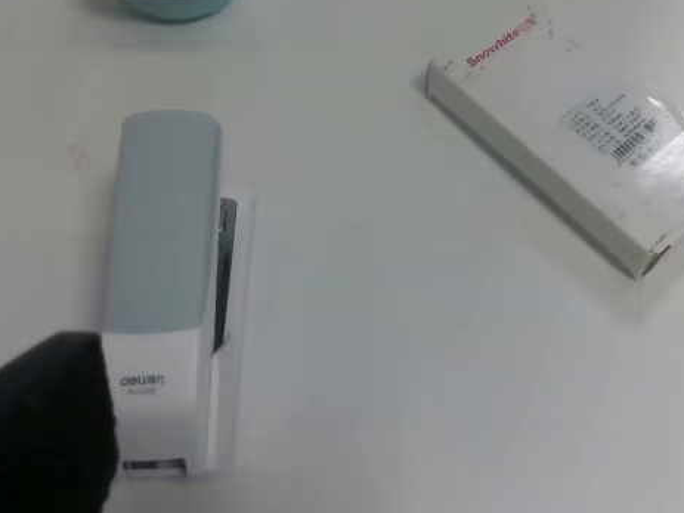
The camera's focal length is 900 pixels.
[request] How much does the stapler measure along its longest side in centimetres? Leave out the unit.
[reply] 14.0
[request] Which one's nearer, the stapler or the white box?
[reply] stapler
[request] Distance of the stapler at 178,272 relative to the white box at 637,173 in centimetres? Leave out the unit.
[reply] 20.9
